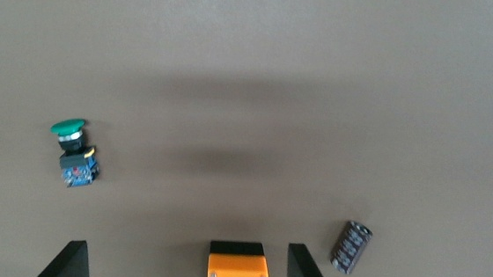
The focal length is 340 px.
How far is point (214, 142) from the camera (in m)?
0.43
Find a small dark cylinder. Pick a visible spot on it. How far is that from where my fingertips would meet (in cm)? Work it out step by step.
Where the fingertips would meet: at (191, 251), depth ≈ 16.4 cm
Small dark cylinder: at (351, 246), depth ≈ 43.4 cm
Ahead = object depth - fingertip depth = 43.4 - 16.4 = 27.0 cm
Right of the fingertips ≈ 18.8 cm
Down from the fingertips ≈ 9.2 cm
Total distance = sqrt(ahead^2 + right^2 + down^2) = sqrt(27.0^2 + 18.8^2 + 9.2^2) = 34.2 cm
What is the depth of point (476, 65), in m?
0.39
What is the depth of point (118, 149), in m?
0.43
